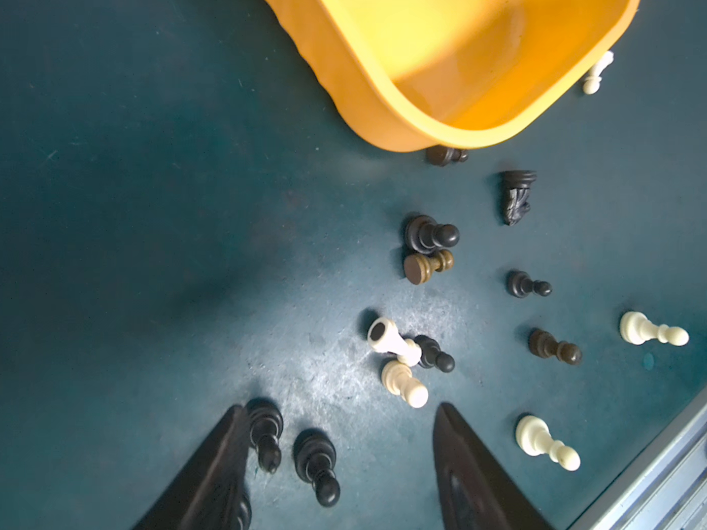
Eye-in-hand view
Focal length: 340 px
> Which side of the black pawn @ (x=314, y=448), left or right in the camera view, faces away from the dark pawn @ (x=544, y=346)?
left
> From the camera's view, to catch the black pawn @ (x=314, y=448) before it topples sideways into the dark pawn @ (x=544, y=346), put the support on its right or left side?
right
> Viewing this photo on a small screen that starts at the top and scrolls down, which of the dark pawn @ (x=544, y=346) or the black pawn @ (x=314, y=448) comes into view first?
the dark pawn
